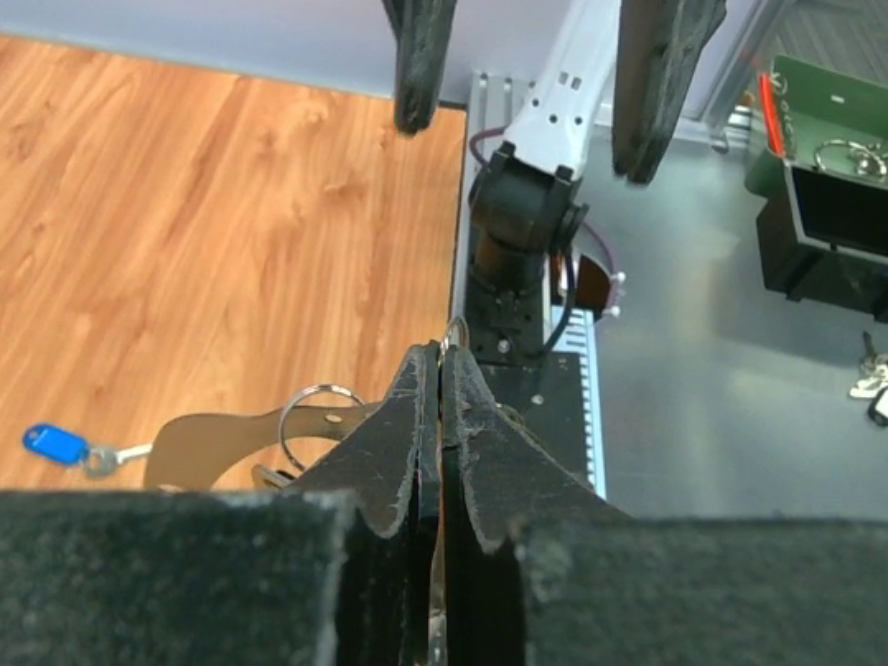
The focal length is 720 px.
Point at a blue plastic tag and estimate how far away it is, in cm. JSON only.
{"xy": [51, 442], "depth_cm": 50.2}
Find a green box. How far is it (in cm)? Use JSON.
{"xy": [847, 109], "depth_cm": 87.1}
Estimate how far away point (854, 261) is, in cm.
64.3
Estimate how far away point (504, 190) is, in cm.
54.2
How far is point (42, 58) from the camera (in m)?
0.764
